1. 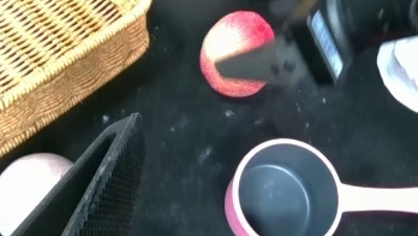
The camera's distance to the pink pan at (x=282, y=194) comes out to 0.338 m.
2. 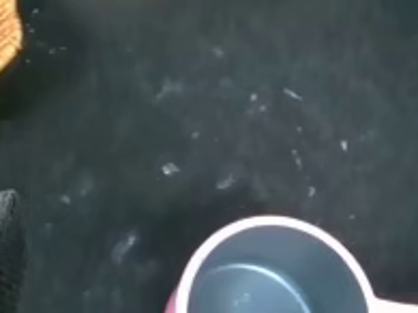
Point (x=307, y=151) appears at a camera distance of 0.378 m.
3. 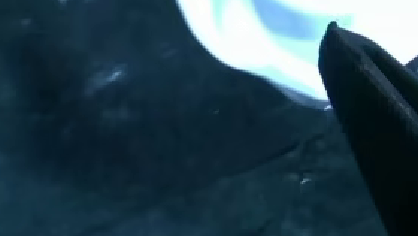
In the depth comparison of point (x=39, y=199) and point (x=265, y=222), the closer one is point (x=39, y=199).
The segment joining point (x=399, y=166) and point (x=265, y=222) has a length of 0.138 m.
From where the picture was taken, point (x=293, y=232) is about 0.242 m away.
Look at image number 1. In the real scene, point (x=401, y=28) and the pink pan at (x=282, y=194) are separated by 0.176 m, point to point.
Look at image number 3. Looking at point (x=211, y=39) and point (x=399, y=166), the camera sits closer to point (x=399, y=166).
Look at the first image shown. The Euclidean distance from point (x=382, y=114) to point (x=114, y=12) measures 0.282 m.
